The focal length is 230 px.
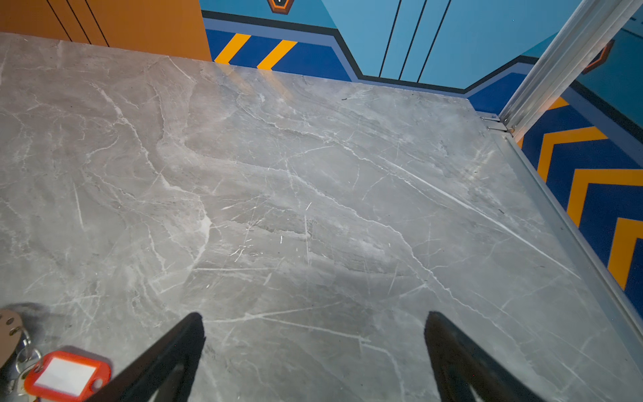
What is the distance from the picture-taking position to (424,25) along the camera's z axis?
365 millimetres

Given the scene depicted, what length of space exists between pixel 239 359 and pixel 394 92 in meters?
0.443

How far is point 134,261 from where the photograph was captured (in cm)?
19.6

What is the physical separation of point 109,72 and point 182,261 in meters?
0.386

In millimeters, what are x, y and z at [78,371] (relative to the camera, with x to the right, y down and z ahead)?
(-156, 111, 150)

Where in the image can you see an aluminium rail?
[563,223]

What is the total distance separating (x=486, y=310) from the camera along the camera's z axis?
0.198 m

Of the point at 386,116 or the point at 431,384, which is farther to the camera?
the point at 386,116

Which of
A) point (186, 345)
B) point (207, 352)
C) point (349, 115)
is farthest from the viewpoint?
point (349, 115)

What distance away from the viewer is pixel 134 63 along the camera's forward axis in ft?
1.335

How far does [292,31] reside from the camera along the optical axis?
39.0 cm

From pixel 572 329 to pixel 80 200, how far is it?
0.472 meters

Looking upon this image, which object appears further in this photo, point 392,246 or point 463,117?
point 463,117

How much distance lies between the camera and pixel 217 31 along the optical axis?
402 mm

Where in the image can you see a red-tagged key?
(67, 376)

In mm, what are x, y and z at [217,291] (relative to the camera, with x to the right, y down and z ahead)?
(-80, 76, 188)

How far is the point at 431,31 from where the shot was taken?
1.215 ft

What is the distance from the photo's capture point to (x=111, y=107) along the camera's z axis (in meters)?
0.324

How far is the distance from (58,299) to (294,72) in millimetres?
427
